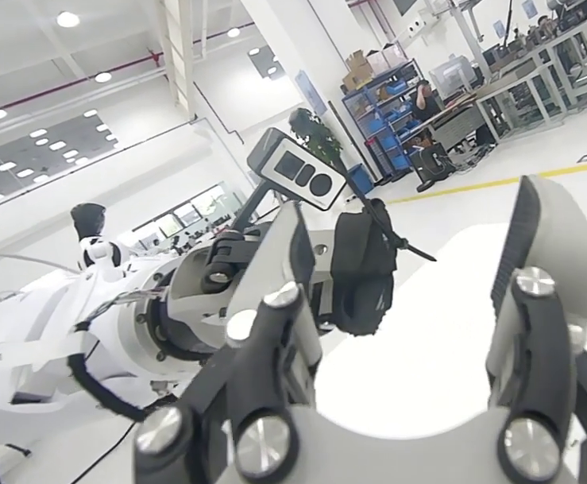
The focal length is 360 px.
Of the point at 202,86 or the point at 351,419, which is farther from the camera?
the point at 202,86

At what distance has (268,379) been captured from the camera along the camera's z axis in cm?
7.7

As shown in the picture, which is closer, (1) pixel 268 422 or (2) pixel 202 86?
(1) pixel 268 422

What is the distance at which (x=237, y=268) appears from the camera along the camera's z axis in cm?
17.9

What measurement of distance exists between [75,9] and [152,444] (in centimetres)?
748.2

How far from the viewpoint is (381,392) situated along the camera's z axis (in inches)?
20.68

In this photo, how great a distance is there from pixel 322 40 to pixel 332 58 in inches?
10.88

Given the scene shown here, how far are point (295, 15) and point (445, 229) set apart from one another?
3.751 m

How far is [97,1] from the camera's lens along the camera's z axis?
601.8 cm

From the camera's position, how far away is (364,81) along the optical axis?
4632 mm

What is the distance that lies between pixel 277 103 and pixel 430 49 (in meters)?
3.137

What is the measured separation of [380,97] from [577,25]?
8.393 ft

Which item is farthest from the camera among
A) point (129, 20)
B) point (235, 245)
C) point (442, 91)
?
point (129, 20)

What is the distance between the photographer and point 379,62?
4732 mm

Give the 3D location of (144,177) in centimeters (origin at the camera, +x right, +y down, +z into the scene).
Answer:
(-242.2, -118.9, 713.7)

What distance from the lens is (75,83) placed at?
285.35 inches

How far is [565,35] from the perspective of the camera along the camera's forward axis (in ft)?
8.928

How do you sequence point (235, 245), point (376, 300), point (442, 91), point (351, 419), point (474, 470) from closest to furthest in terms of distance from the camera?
point (474, 470) → point (376, 300) → point (235, 245) → point (351, 419) → point (442, 91)

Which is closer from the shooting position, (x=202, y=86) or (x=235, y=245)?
(x=235, y=245)

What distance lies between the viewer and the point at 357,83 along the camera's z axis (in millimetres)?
4705

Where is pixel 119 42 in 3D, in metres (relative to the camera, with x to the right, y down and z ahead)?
(-2.838, -3.491, 6.912)

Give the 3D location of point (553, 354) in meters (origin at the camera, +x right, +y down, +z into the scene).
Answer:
(0.051, 0.023, 0.062)

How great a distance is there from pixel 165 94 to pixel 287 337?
324.81 inches
